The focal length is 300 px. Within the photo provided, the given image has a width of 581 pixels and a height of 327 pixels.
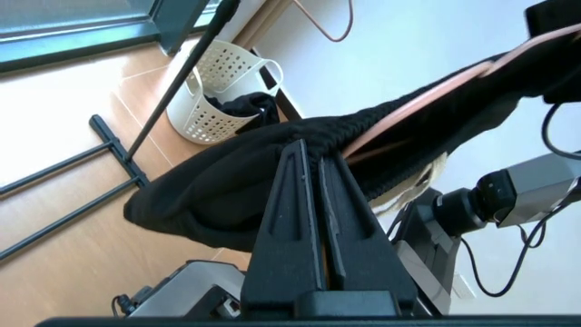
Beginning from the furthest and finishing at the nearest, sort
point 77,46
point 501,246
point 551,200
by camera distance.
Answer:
point 501,246
point 77,46
point 551,200

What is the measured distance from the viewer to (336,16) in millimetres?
1354

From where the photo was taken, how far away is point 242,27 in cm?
135.9

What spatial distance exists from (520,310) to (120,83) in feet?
6.784

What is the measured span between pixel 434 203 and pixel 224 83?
1.081m

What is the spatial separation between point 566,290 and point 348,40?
56.89 inches

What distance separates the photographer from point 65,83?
105.2 centimetres

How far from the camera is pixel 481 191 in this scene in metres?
0.559

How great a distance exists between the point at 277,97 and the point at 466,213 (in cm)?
128.8

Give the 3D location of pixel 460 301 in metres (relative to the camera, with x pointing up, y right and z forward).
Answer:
(-0.734, 0.889, 1.535)

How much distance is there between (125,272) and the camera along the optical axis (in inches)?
37.31

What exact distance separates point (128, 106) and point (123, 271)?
626 millimetres

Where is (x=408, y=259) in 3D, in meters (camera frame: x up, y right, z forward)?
(-0.170, 0.204, 0.511)

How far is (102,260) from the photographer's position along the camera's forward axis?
921mm

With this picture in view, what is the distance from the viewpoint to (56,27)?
102.4cm

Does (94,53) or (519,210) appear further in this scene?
(94,53)

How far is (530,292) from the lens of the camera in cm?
133.5

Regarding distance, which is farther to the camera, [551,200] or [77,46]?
[77,46]

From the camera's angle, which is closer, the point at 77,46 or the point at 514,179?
the point at 514,179

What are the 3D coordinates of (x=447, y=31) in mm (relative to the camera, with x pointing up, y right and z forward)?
(524, 628, 1187)

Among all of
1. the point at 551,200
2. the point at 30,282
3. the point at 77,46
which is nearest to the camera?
the point at 551,200

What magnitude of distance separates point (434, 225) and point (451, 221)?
0.111 feet

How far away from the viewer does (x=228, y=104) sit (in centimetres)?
125.8
